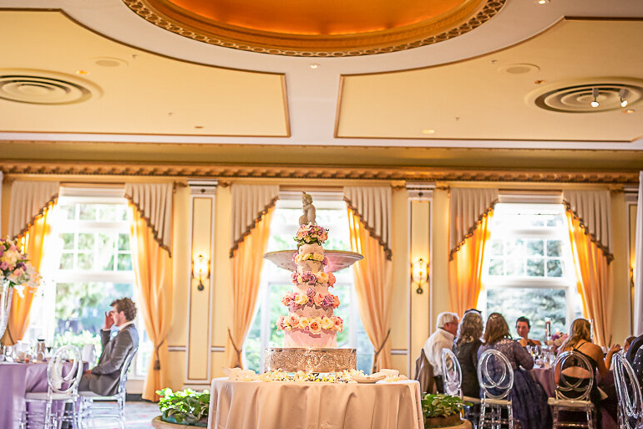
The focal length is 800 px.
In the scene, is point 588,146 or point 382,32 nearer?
point 382,32

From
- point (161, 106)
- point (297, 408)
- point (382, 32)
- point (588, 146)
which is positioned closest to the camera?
point (297, 408)

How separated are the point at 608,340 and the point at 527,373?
439cm

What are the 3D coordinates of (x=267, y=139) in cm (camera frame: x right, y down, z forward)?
(-75, -104, 1114)

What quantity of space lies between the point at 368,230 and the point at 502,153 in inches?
89.5

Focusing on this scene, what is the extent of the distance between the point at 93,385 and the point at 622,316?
313 inches

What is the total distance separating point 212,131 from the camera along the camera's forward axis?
10771 mm

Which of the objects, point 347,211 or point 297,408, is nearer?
point 297,408

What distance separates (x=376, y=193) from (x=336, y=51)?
16.2 ft

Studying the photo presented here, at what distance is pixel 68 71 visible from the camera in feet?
27.1

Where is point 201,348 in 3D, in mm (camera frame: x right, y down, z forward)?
(-1789, 1995, 11874)

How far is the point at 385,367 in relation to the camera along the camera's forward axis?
12002 mm

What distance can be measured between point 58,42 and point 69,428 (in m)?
3.94

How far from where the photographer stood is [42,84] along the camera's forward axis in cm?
865

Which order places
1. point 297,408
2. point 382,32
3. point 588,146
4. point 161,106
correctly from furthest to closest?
point 588,146 > point 161,106 > point 382,32 > point 297,408

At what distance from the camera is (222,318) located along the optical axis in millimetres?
12040

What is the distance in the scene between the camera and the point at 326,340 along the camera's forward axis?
5.38 metres

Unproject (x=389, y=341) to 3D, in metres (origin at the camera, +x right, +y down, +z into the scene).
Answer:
(1.02, 1.90, 11.95)

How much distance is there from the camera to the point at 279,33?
24.7 ft

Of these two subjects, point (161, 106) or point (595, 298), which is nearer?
point (161, 106)

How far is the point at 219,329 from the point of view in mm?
12010

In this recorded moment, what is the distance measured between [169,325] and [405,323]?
3546 millimetres

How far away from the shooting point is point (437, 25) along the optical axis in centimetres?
700
